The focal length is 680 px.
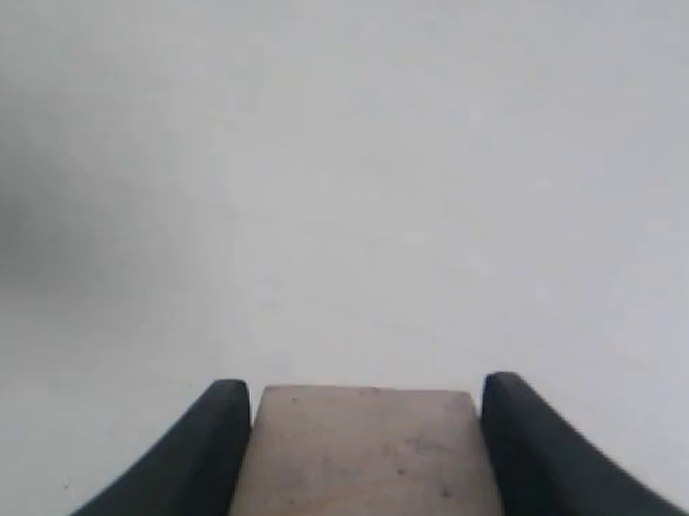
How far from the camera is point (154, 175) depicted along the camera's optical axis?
18.0cm

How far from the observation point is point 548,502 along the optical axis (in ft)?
0.256

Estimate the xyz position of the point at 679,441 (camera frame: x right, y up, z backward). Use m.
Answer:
(0.099, -0.054, -0.204)

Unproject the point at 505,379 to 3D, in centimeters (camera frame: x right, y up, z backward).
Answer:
(2.5, -1.9, -10.7)

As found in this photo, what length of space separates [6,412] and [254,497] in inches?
5.50

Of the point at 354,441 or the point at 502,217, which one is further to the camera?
the point at 502,217

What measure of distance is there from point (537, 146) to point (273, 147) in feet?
0.230

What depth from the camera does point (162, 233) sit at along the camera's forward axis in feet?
0.605

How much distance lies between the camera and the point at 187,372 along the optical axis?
19.4 cm

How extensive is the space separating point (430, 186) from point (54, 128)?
0.098 metres

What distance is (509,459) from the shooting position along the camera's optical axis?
9.2cm

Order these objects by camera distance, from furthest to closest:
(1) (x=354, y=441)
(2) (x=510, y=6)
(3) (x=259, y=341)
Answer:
(3) (x=259, y=341), (2) (x=510, y=6), (1) (x=354, y=441)

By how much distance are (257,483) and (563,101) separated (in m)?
0.133

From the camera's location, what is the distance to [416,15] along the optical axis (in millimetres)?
172

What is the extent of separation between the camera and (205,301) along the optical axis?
189 millimetres

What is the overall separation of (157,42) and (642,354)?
158 millimetres

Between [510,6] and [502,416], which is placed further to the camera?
[510,6]

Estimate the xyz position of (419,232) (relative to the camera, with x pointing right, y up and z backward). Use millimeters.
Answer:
(21, 7, -186)

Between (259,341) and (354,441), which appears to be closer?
(354,441)

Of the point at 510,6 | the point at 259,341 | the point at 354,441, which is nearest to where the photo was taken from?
the point at 354,441

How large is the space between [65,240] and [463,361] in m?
0.114

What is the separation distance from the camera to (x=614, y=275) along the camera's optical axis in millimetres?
191

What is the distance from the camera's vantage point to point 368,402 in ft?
0.345
